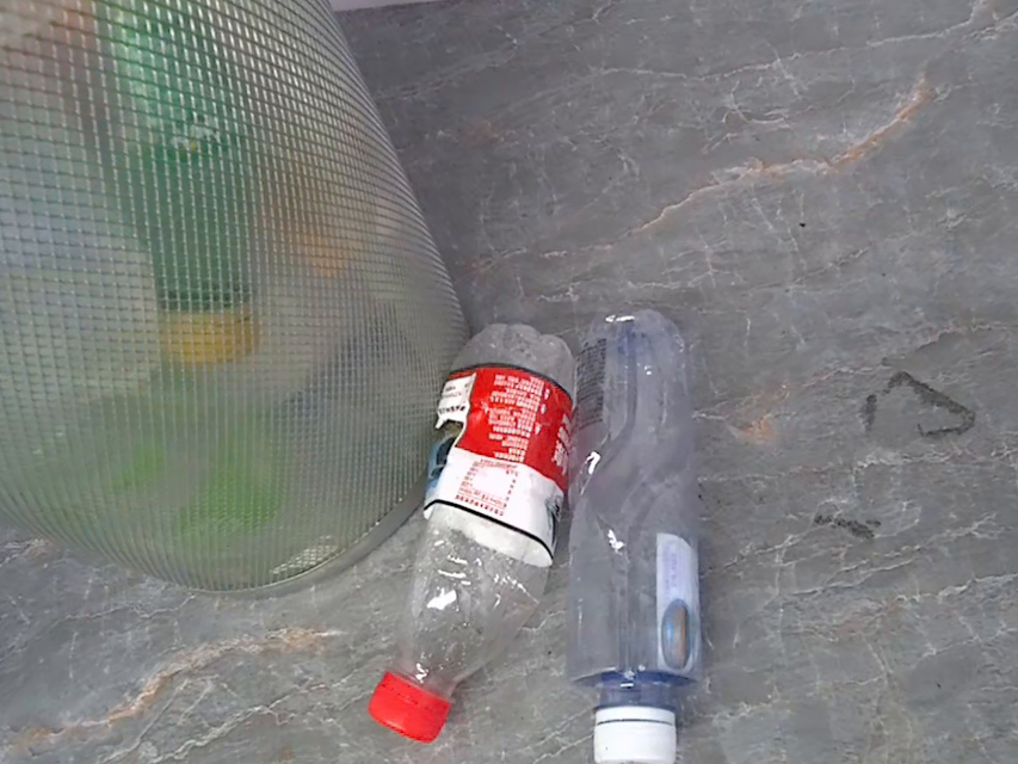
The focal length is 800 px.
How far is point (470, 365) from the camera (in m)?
0.365
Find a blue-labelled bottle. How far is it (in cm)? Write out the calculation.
Location: (634, 573)
Endpoints: (569, 540), (697, 538)
Size in the image = √((697 − 569)² + (540 − 538)²) = 128 px
Physical size ≈ 5.3 cm
Distance = focal length × physical size ÷ size in the image = 800 × 5.3 ÷ 128 = 33.1 cm
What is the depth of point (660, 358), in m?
0.355
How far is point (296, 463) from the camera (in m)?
0.320
